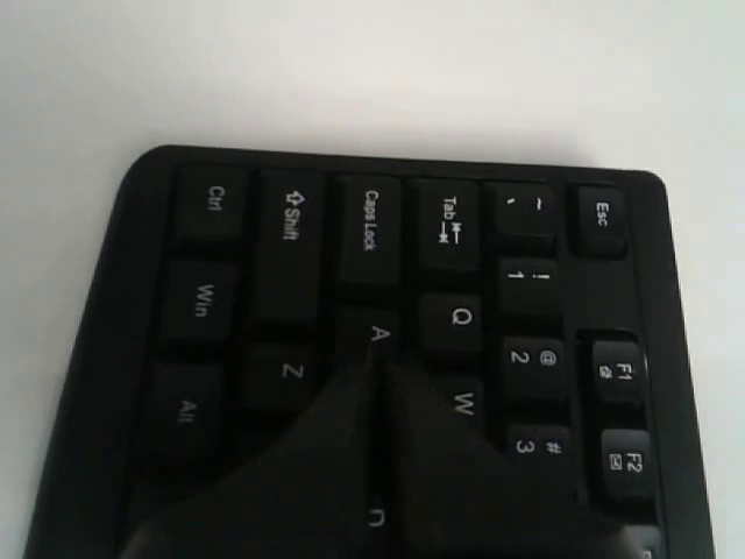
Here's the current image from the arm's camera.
claw alignment to the key located at (375, 331) = Left: 0.1 centimeters / up: 1.2 centimeters.
gripper approach offset of the key located at (375, 331) = 1.5 centimeters.
